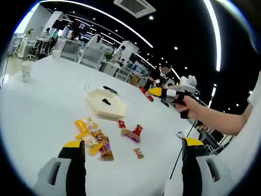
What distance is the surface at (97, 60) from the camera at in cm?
157 centimeters
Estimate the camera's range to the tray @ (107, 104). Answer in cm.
43 centimeters
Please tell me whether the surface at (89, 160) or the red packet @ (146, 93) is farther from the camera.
the red packet @ (146, 93)
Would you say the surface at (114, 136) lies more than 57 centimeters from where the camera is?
no
